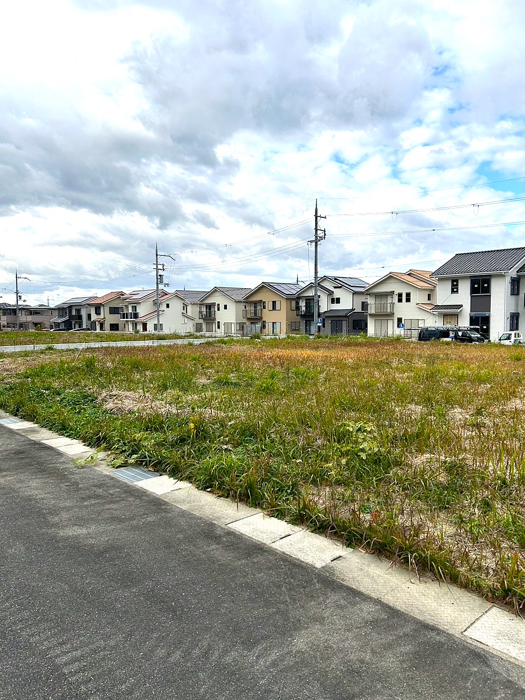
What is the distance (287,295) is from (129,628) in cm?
5753

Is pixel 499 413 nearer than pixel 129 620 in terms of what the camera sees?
No

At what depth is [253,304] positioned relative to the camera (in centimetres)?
6309

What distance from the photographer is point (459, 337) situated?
32688 mm

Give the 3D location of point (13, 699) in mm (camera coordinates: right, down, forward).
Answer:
(-1072, 1503, 1964)

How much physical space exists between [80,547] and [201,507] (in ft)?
3.56

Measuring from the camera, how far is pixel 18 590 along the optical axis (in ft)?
9.11

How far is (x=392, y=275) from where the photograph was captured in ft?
160

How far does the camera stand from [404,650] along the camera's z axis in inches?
89.2

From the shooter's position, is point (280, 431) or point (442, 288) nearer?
point (280, 431)

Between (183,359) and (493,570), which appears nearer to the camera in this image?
(493,570)

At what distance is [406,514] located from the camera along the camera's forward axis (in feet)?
12.0

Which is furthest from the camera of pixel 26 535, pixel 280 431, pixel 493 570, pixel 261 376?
pixel 261 376

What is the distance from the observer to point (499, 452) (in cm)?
471

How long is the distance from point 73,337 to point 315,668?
4249 cm

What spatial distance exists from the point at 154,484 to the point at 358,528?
2.25m

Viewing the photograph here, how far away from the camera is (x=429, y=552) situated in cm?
299

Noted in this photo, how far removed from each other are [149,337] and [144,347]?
56.1 feet

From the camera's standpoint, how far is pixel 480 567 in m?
2.91

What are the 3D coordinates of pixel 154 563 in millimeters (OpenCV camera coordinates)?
(-731, 1446, 3100)

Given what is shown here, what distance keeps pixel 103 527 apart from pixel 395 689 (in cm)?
250

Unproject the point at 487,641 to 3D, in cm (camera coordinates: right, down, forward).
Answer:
(114, 148, 232)

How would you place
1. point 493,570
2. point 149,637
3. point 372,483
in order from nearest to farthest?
point 149,637 → point 493,570 → point 372,483
